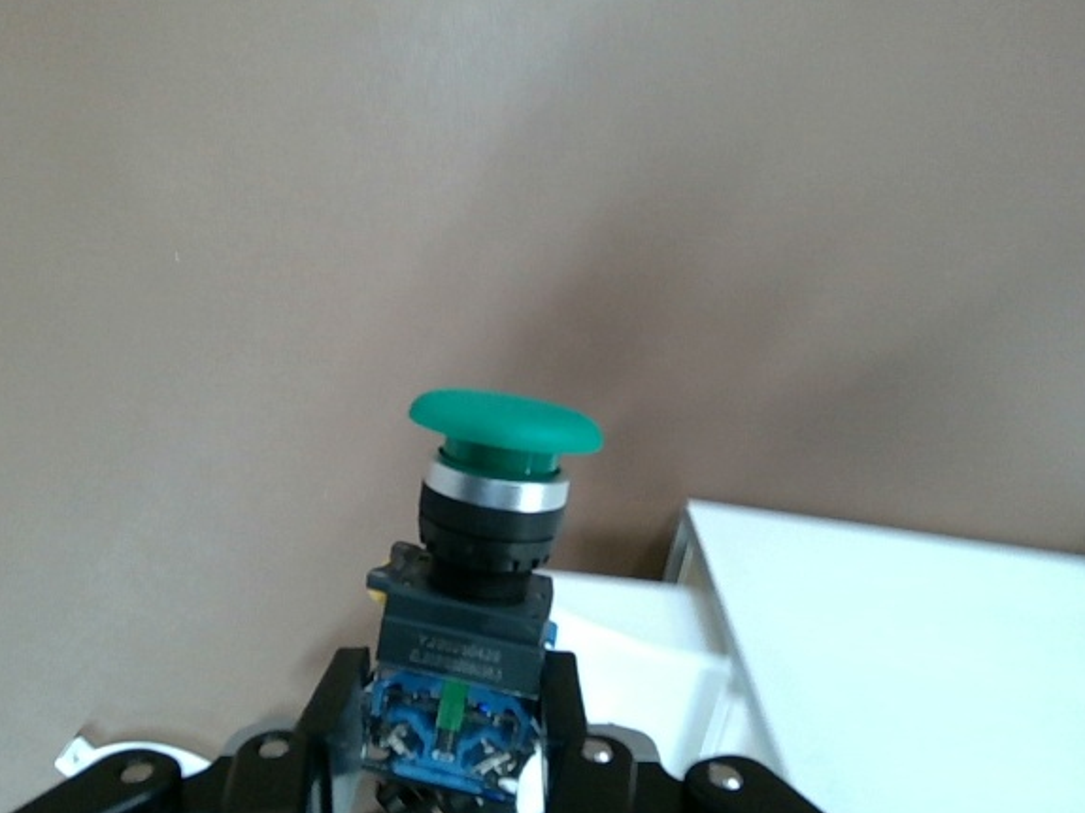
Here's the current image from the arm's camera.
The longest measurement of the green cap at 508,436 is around 36 millimetres.
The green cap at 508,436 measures 17 millimetres across.
